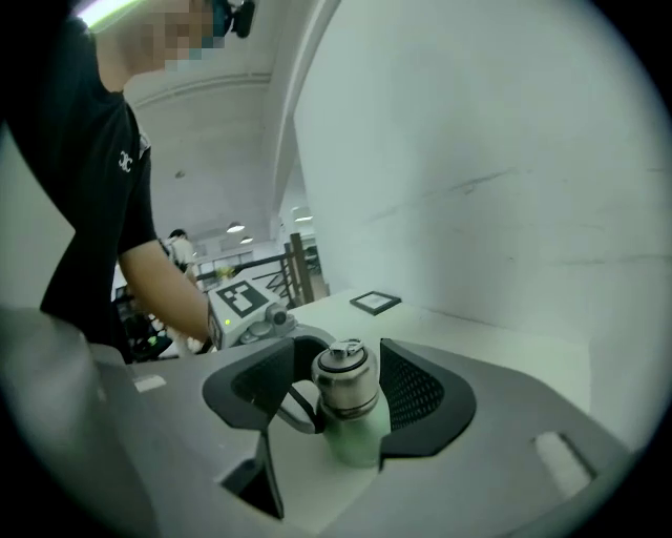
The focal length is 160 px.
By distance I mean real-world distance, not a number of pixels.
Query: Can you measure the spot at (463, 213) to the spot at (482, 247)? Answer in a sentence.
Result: In the real scene, the spot at (463, 213) and the spot at (482, 247) are separated by 3.0 in, point to point.
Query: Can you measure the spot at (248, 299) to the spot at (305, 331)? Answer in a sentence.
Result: In the real scene, the spot at (248, 299) and the spot at (305, 331) are separated by 3.3 in, point to point.
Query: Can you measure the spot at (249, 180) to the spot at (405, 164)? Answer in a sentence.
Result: In the real scene, the spot at (249, 180) and the spot at (405, 164) are separated by 164.3 in, point to point.
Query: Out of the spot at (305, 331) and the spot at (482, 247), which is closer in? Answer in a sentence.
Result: Measured from the camera, the closer of the spot at (305, 331) and the spot at (482, 247) is the spot at (305, 331).
